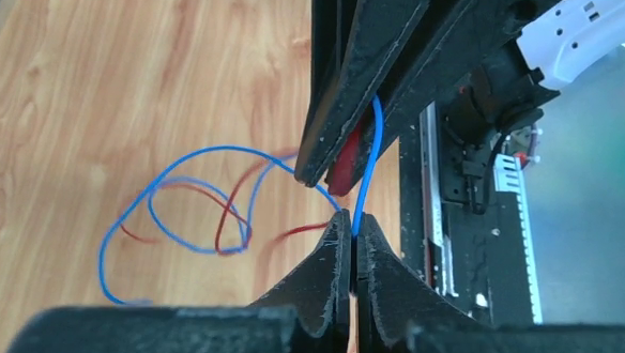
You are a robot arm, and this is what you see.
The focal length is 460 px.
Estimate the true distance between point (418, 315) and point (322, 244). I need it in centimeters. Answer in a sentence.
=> I'd say 4.4cm.
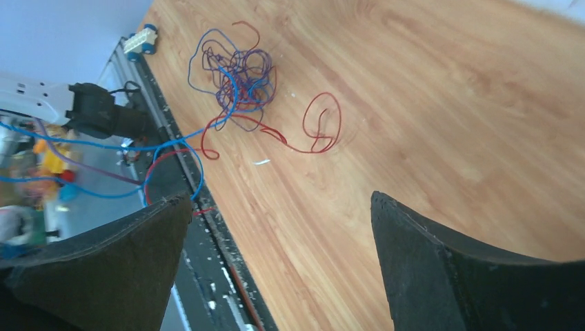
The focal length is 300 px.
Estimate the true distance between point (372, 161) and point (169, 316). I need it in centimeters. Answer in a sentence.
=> I'd say 43.1cm.
